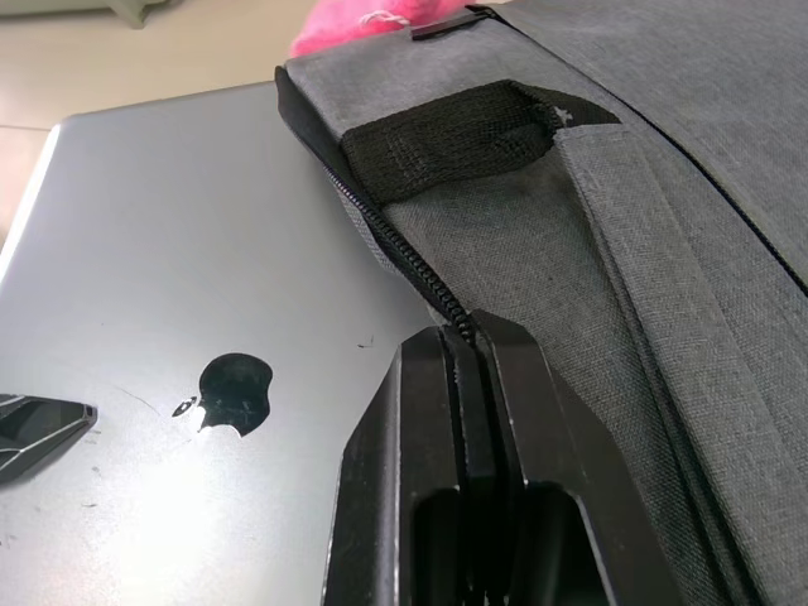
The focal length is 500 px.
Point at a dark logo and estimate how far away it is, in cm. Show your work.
Pixel: (229, 393)
Opposite edges: (232, 426), (237, 353)
Apparent size = √((237 − 232)² + (426 − 353)²) = 73 px
True size ≈ 2.2 cm
Depth = focal length × true size / apparent size = 500 × 2.2 / 73 = 15.1 cm
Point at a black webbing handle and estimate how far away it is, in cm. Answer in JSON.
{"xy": [455, 133], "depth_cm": 12.5}
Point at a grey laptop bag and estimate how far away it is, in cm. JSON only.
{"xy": [655, 188], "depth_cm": 11.0}
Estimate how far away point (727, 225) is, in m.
0.113
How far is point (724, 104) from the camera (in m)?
0.143
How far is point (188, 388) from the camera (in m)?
0.145
